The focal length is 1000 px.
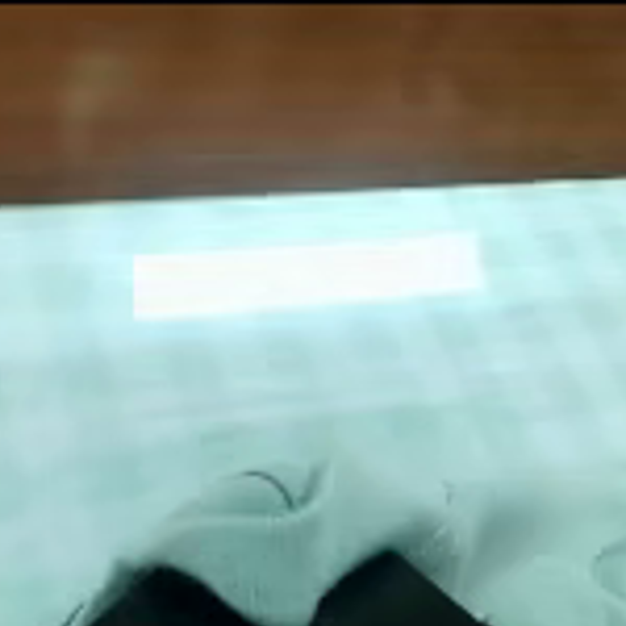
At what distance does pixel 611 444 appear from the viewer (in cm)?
81.3

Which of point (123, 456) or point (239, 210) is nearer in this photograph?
point (123, 456)

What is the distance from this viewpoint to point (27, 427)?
0.65 meters

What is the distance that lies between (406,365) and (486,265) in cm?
15.3

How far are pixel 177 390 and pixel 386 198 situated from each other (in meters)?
0.30

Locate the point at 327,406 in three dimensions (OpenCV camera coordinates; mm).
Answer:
(11, 70, 744)

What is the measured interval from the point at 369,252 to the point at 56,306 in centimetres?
27.3

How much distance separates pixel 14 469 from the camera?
24.96 inches

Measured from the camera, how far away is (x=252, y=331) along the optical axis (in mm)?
764

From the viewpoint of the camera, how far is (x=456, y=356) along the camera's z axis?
0.82 metres

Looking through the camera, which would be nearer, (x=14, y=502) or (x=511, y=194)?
(x=14, y=502)

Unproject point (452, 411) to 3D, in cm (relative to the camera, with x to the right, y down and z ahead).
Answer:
(10.9, 7.7, 78.1)

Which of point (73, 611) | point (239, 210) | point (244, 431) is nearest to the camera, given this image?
point (73, 611)

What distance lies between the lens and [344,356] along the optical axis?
0.78 metres

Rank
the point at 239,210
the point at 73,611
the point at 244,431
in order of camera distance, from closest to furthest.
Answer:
the point at 73,611
the point at 244,431
the point at 239,210

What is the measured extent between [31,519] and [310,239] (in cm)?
34.3

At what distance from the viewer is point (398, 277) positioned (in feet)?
2.79

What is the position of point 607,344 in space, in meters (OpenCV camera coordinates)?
(0.258, 0.028, 0.882)

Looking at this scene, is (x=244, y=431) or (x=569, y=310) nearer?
(x=244, y=431)

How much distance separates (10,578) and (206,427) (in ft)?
0.56

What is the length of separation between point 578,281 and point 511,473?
0.781ft

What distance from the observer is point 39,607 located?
0.59 m

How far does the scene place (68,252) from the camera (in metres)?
0.75
